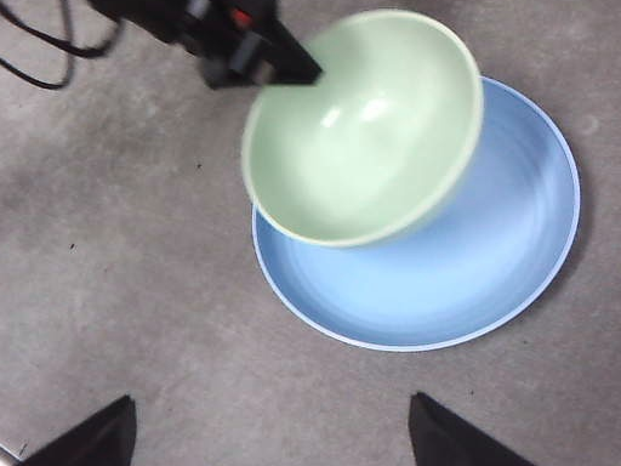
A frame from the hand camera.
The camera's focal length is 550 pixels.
Q1. To land on the bowl located at (364, 126), should the plate located at (443, 272) move up or down on screen?
A1. up

Q2. Based on this photo, does the end effector appear right of the plate located at (443, 272)?
A2. No

Q3. To back off from the bowl located at (364, 126), should the gripper slide right or left?
A3. left

